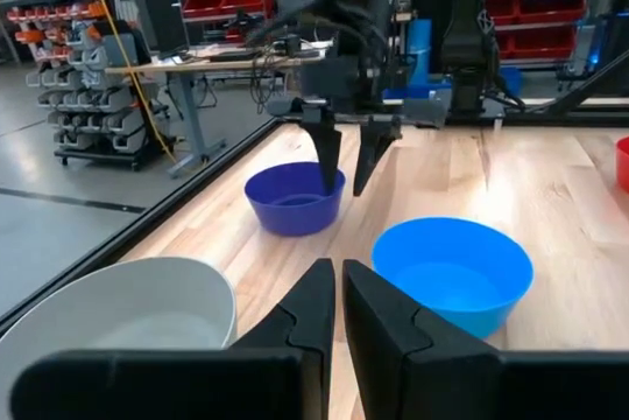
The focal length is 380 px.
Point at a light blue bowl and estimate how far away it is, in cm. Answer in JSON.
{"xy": [447, 258], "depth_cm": 36.0}
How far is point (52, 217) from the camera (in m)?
2.525
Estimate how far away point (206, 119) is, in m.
3.846
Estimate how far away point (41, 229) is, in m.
2.393
